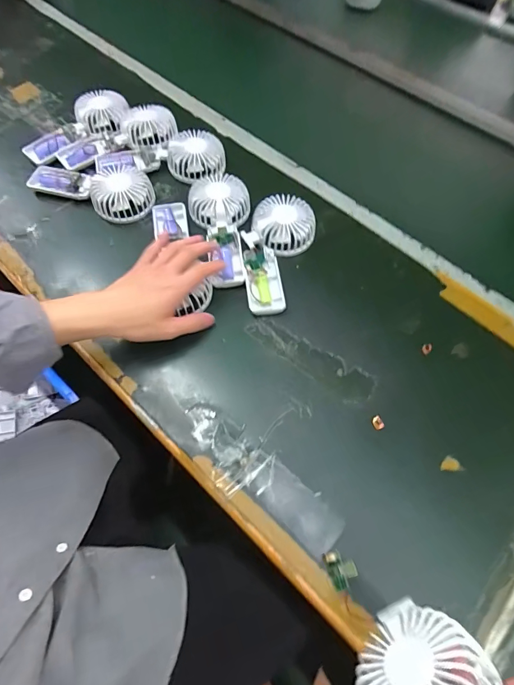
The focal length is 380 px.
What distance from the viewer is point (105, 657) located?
37.8 centimetres

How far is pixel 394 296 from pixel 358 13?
2.807ft

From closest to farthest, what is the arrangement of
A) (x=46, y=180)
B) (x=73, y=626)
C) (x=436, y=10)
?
(x=73, y=626) < (x=46, y=180) < (x=436, y=10)

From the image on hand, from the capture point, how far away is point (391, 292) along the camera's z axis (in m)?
0.50

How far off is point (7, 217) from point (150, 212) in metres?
0.20

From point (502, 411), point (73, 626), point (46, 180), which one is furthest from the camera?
point (46, 180)

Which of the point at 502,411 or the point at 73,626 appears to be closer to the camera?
the point at 73,626

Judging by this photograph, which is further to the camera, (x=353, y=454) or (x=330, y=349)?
(x=330, y=349)

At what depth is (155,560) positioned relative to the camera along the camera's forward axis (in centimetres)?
47.6

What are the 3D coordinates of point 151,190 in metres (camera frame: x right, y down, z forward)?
(-0.154, -0.222, 0.554)

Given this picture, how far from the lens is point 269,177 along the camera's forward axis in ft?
1.94

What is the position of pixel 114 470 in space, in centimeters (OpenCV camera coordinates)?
(-20.5, 18.4, 54.7)

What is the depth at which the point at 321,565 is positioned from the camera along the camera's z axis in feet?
1.20

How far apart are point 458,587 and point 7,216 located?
70.8 centimetres

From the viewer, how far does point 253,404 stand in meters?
0.43

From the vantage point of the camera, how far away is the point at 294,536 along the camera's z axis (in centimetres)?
37.7

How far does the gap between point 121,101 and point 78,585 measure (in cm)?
66.8

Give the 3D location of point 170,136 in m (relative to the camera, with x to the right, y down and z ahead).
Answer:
(-0.135, -0.320, 0.591)

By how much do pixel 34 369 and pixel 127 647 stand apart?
0.988 ft

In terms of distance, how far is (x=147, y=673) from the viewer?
1.244ft

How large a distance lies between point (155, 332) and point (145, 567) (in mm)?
289

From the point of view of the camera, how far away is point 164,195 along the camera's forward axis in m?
0.57

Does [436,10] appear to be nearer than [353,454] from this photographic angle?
No
